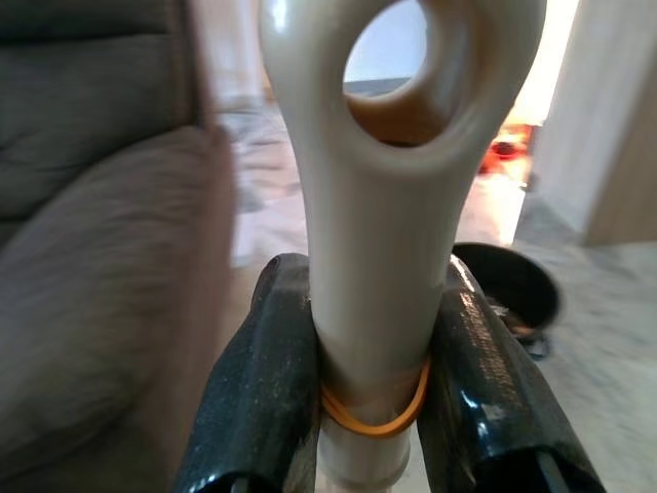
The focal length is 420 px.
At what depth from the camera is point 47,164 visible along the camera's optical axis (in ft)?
2.738

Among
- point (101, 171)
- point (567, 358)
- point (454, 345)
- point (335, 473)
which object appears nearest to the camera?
point (454, 345)

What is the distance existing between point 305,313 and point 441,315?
23 mm

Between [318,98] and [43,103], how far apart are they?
0.968 meters

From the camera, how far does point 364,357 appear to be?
6.4 cm

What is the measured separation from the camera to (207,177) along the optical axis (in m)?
0.860

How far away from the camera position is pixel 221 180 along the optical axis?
0.974m

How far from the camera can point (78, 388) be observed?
13.38 inches

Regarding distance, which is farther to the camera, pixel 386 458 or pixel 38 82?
pixel 38 82

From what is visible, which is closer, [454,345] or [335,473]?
[454,345]

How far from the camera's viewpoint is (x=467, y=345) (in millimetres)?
65

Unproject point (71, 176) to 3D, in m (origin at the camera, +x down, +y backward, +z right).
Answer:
(-0.138, -0.842, -0.527)

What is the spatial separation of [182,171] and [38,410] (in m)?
0.532

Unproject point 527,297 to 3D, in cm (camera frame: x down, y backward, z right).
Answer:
(11.6, -91.5, 42.7)

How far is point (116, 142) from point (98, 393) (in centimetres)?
64.1

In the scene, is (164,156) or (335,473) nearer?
(335,473)

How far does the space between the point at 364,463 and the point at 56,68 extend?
98.4 centimetres

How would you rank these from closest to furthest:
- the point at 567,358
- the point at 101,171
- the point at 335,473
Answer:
the point at 335,473 < the point at 101,171 < the point at 567,358

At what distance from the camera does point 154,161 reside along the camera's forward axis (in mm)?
782

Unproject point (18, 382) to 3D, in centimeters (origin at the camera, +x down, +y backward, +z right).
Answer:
(11.1, -33.5, -25.1)

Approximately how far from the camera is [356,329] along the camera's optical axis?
61 mm

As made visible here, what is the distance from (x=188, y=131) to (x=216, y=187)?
131 millimetres

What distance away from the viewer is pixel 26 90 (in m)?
0.812
